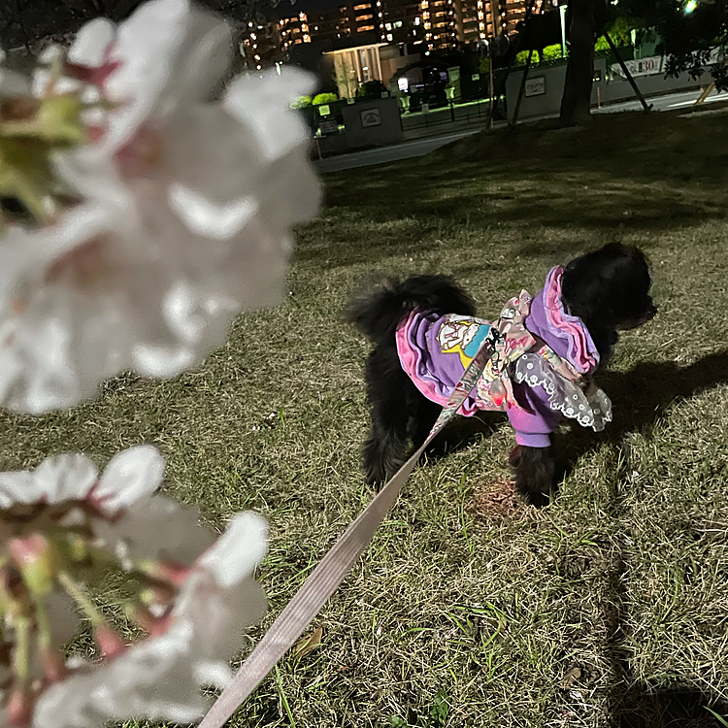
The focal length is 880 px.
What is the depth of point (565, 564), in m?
1.106
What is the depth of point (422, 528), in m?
1.173
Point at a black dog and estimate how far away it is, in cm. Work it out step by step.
Location: (429, 314)
Opposite edges: (371, 398), (653, 305)
Size in the image = √((653 − 371)² + (398 − 305)²) = 297 px
Physical size ≈ 40.0 cm
Depth = focal length × physical size ÷ size in the image = 880 × 40.0 ÷ 297 = 118.5 cm
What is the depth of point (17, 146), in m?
0.499
